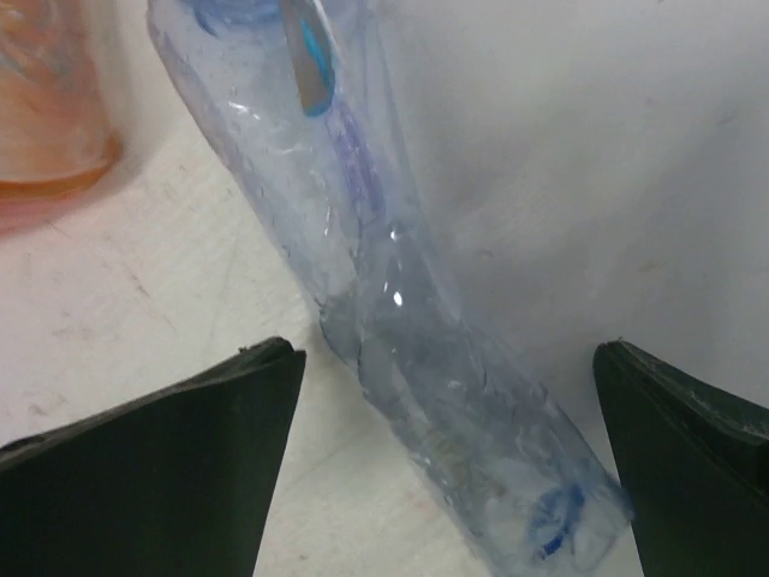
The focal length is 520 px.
<question>Which way is the orange juice bottle at pixel 36,144, left or right of the gripper jaws?</question>
<answer>Confirmed: left.</answer>
<question>Camera-to-orange juice bottle at pixel 36,144 range? I need it in centimetres.</question>
<answer>The camera is 16.1 centimeters from the orange juice bottle at pixel 36,144.</answer>
